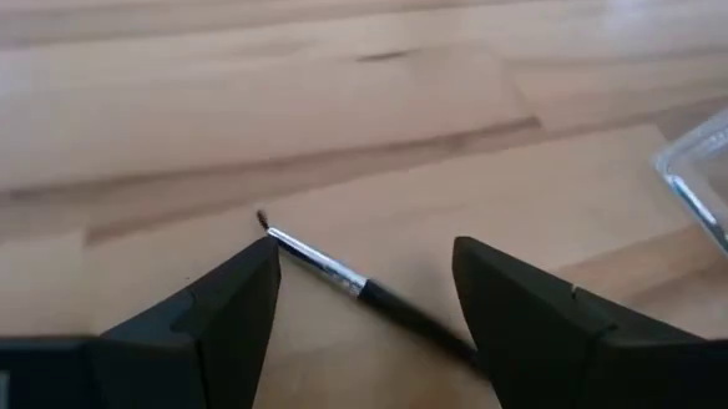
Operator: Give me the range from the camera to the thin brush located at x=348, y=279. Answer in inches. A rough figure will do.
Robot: 4 inches
